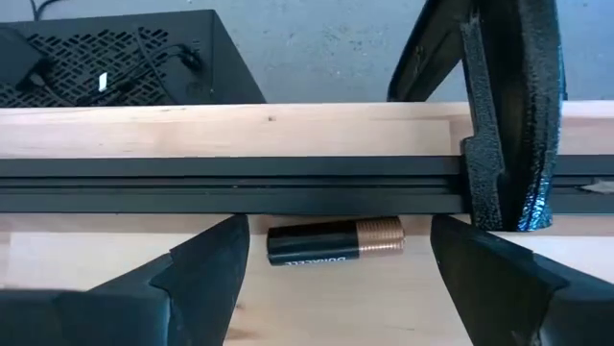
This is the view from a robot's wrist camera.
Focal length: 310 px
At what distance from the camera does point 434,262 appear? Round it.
about 5 inches
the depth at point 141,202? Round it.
about 4 inches
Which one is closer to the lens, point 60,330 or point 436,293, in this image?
point 60,330
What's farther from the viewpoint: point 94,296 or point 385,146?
point 385,146
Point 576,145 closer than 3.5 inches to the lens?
no
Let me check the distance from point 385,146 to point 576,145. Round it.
about 3 inches
